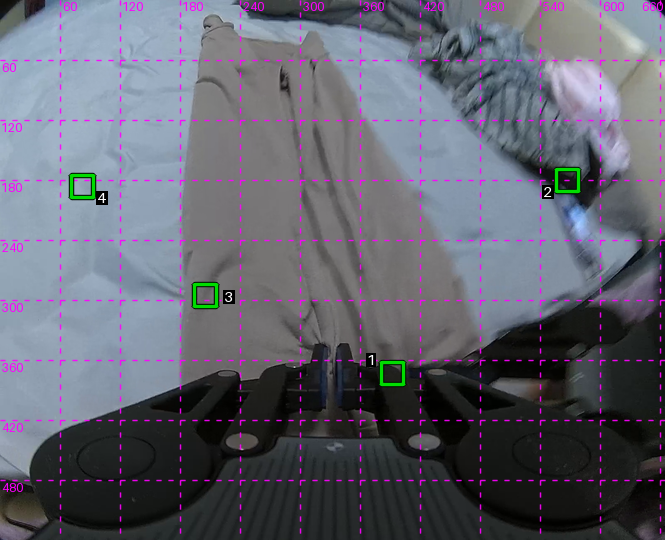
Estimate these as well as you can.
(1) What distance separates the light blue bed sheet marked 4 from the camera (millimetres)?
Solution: 175
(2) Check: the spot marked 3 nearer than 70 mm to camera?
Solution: no
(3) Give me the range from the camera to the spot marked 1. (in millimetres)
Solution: 103
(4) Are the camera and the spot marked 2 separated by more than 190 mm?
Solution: yes
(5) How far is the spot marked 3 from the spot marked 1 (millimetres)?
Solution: 112
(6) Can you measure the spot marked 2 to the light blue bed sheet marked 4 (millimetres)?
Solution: 627
